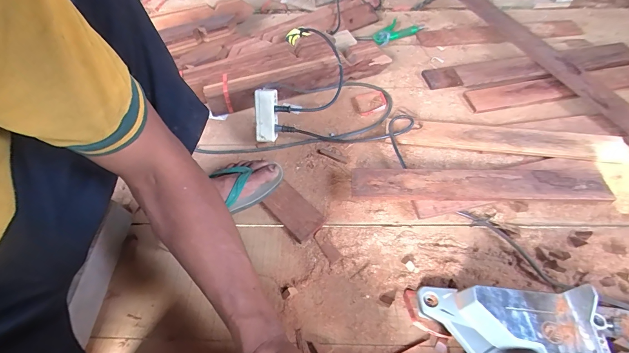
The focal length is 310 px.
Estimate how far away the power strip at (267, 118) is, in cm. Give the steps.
Edges: (266, 88), (266, 142)
Actual span across the view: about 11.5 cm
Span in pixels = 142 - 88 = 54 px
Distance = focal length * actual span / span in pixels = 310 * 11.5 / 54 = 66.0 cm
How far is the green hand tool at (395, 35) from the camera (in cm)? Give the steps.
Edges: (375, 42), (423, 26)
Actual span across the view: about 15.1 cm
Span in pixels = sqrt((423 - 375)^2 + (42 - 26)^2) = 51 px
Distance = focal length * actual span / span in pixels = 310 * 15.1 / 51 = 91.8 cm
